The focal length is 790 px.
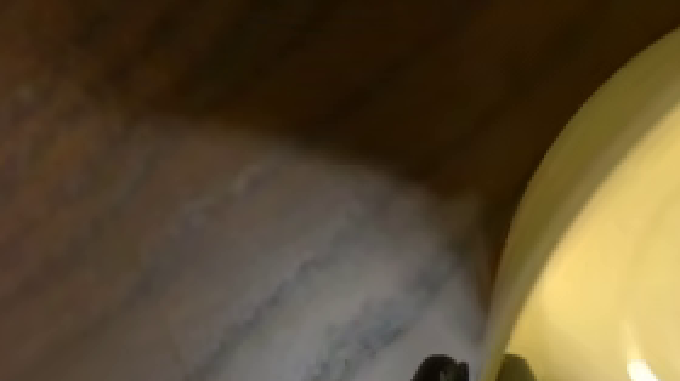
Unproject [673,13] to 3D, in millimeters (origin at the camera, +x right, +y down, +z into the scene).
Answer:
(48, -25, 106)

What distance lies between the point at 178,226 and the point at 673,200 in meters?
0.076

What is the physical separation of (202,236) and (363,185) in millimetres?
25

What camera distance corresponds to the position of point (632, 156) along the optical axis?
114 mm

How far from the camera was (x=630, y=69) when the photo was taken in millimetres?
110

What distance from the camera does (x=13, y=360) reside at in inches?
5.23

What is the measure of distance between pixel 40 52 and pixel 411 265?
6.1 centimetres

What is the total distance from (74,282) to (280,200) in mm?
34

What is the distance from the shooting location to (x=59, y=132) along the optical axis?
0.119 meters

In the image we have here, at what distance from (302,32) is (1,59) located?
41mm

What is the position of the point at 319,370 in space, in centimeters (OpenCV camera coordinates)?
(-0.3, 2.8, 13.0)

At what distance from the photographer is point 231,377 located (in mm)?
132

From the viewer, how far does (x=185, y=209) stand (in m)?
0.122

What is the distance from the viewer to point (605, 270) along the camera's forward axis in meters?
0.120

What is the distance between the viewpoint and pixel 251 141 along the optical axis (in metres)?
0.117

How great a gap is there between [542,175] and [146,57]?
59 millimetres

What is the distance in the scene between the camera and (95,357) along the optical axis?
13.2 centimetres

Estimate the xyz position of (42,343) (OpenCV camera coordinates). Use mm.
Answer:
(-45, 23, 131)
